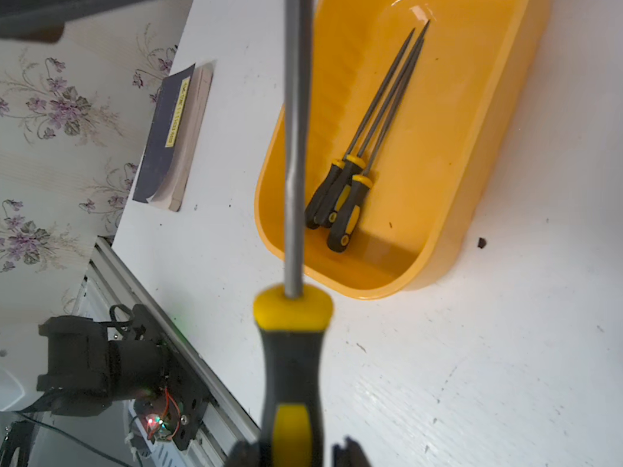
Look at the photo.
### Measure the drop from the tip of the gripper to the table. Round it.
The drop is 20 cm.

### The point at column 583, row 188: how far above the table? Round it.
It's 0 cm up.

